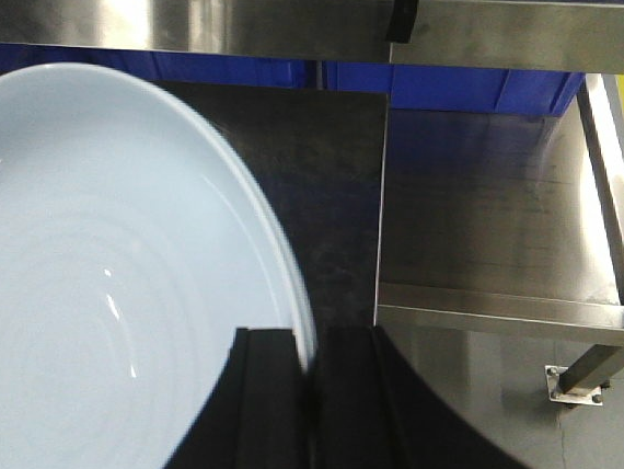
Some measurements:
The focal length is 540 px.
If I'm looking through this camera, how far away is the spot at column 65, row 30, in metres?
0.375 metres.
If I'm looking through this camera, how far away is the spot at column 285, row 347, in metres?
0.105 metres.
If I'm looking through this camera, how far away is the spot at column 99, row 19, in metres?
0.367 metres.
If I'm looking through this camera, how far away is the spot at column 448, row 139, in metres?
0.917 metres.
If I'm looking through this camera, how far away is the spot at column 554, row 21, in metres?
0.349 metres.
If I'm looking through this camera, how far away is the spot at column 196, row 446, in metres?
0.081 metres.
